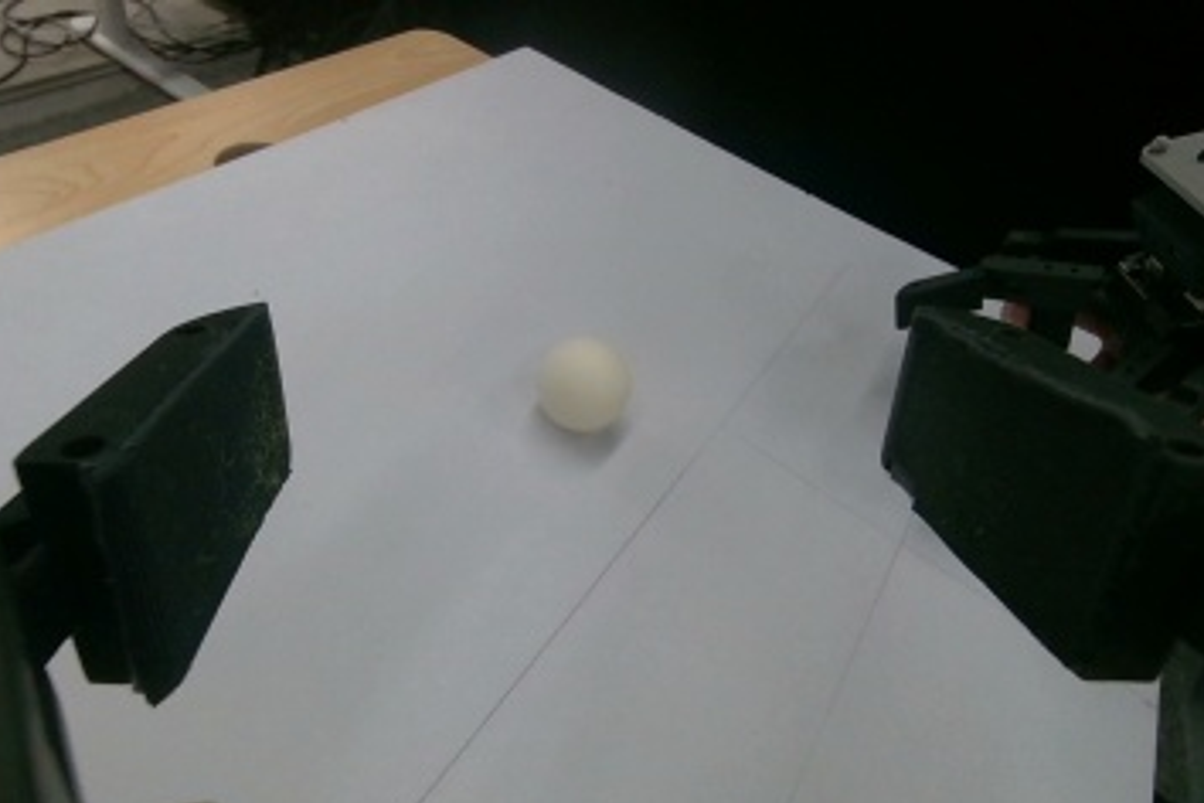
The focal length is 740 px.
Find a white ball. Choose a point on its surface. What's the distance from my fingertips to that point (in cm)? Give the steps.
Where the fingertips would meet: pixel (572, 376), depth ~ 10.8 cm
White ball: pixel (583, 382), depth ~ 29.8 cm
Ahead = object depth - fingertip depth = 29.8 - 10.8 = 19.0 cm
Right of the fingertips ~ 1.3 cm
Down from the fingertips ~ -0.6 cm
Straight-line distance = sqrt(ahead**2 + right**2 + down**2) = sqrt(19.0**2 + 1.3**2 + (-0.6)**2) = 19.1 cm
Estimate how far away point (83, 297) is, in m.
0.324
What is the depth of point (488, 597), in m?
0.264
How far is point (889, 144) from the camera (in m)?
0.944
